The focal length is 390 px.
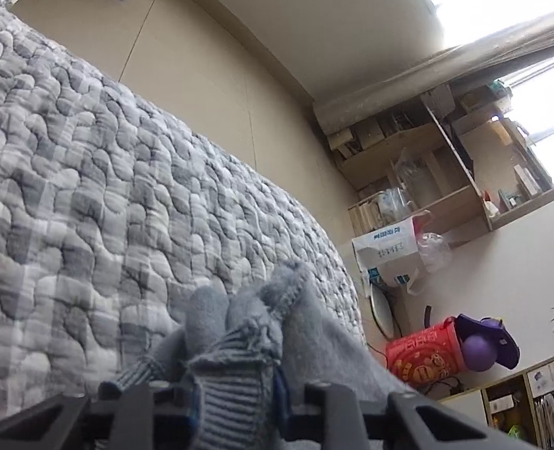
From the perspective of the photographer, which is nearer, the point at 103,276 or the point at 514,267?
the point at 103,276

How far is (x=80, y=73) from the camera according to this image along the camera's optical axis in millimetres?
221

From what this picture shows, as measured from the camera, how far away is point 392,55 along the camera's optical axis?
2.191 meters

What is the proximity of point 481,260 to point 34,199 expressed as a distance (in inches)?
79.89

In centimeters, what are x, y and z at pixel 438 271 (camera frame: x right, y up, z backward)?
(84.1, -21.6, -189.1)

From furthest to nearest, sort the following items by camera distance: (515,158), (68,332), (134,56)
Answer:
1. (515,158)
2. (134,56)
3. (68,332)

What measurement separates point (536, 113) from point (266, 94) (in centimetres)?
179.1

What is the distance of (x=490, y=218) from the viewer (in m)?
1.840

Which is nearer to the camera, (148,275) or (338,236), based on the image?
(148,275)

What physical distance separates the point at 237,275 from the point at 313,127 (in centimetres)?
219.9

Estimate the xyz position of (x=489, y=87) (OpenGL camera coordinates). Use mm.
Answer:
(1450, 968, -2259)

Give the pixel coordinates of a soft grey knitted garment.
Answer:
[241, 325]

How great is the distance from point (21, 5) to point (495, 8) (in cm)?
249.1

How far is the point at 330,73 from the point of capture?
2269mm

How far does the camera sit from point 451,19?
6.571 ft

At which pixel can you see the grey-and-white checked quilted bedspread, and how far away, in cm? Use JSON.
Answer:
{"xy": [7, 179], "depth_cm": 14.9}

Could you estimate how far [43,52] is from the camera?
7.80 inches

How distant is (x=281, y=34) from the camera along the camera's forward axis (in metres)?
2.053

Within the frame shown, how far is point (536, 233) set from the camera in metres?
1.686
